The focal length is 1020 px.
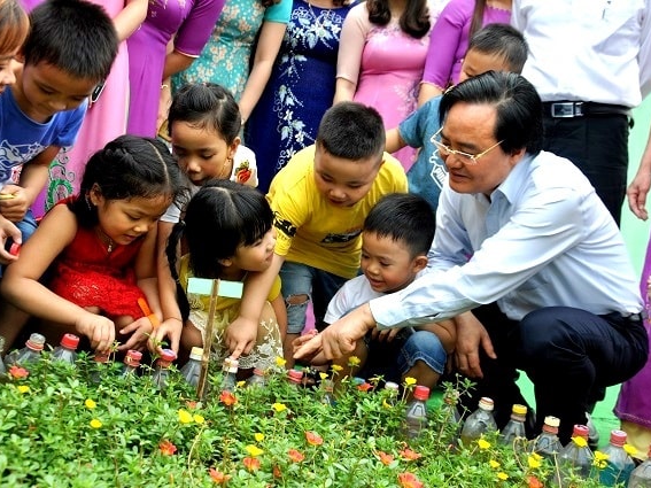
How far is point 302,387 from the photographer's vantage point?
3.29m

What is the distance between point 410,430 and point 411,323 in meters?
0.42

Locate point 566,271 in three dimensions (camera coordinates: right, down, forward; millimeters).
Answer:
(822, 94, 3459)

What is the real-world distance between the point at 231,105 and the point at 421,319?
107cm

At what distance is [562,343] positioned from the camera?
328 centimetres

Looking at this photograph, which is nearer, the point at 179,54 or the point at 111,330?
the point at 111,330

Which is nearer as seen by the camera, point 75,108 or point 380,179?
point 75,108

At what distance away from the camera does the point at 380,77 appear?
4608 mm

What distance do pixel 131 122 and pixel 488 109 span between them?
1534 mm

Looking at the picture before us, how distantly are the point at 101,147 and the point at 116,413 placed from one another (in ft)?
5.47

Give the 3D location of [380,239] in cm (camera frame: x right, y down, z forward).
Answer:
(19, -2, 358)

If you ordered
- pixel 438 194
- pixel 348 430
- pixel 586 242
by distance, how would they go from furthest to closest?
pixel 438 194 → pixel 586 242 → pixel 348 430

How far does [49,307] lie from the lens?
3.12 meters

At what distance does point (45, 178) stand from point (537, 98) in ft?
5.45

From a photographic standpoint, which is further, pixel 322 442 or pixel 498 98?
pixel 498 98

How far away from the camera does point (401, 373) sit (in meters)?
3.67

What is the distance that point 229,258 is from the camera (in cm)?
341

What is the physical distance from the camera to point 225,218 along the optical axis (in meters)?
3.32

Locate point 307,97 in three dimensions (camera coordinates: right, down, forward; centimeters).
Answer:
(-8, -67, 462)

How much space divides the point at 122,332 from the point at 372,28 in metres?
1.96

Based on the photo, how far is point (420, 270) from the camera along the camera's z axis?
12.3 ft

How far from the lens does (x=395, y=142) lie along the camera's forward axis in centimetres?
429

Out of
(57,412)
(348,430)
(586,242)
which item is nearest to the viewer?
(57,412)
